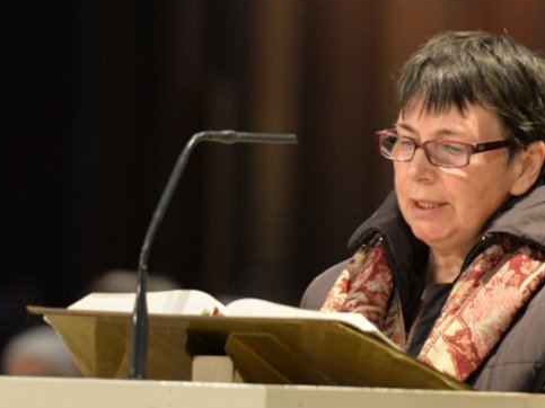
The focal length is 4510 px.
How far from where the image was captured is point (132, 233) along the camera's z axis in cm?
1971

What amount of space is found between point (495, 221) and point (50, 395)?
5.02ft

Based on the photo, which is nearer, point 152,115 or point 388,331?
point 388,331

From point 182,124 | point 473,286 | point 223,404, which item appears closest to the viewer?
point 223,404

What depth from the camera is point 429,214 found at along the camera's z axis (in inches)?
245

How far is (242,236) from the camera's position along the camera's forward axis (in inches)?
786

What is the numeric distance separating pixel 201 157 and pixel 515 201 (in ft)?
43.4

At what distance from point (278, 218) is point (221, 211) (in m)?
0.70

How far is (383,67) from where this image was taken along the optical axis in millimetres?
20946

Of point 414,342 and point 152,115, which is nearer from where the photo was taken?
point 414,342

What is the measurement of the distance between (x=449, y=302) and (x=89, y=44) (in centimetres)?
1404

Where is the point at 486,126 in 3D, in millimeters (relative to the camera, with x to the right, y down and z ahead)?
(292, -105, 6150)

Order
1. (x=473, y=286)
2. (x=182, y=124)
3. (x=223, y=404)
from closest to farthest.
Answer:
(x=223, y=404) → (x=473, y=286) → (x=182, y=124)

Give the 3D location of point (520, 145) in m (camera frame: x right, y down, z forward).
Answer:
(0.34, -0.08, 6.21)

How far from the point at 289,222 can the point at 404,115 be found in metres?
14.2

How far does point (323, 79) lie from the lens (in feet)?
67.7

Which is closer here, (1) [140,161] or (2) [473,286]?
(2) [473,286]

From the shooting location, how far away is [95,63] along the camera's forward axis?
2002cm

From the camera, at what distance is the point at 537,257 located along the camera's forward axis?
20.2 feet

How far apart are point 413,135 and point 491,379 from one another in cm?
38

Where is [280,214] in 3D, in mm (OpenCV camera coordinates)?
(36, 48, 20361)

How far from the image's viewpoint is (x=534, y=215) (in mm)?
6173

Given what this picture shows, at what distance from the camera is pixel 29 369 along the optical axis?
14.9m
